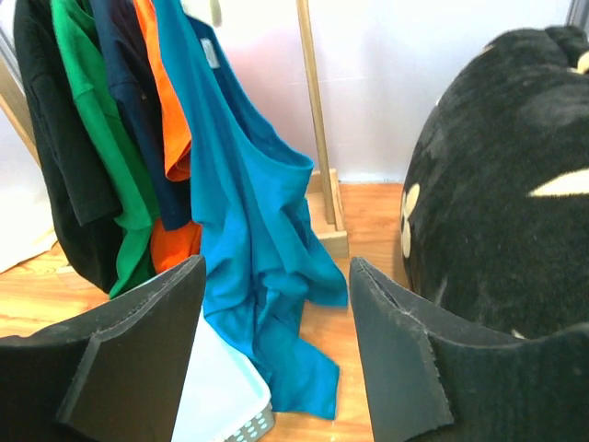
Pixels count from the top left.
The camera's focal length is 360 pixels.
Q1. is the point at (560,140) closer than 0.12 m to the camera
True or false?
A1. false

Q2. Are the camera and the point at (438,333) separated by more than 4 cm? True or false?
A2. true

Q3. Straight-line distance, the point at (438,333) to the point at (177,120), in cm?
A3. Around 40.0 cm, point to point.

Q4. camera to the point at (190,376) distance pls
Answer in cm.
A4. Depth: 51.6 cm.

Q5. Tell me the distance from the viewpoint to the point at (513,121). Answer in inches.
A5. I'd estimate 13.5 in.

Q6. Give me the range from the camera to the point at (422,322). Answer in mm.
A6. Maybe 80 mm.

